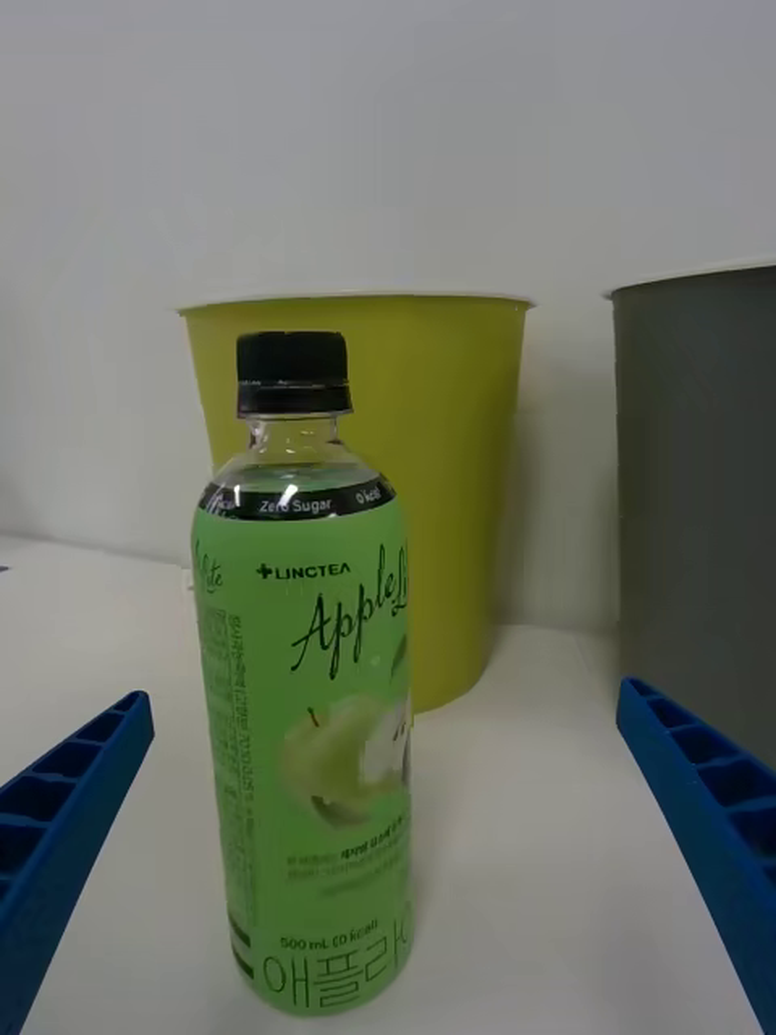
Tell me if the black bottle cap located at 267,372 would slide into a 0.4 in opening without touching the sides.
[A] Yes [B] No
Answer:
B
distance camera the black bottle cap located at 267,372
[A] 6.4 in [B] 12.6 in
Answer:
A
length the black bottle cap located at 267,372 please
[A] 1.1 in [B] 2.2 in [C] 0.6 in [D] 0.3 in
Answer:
A
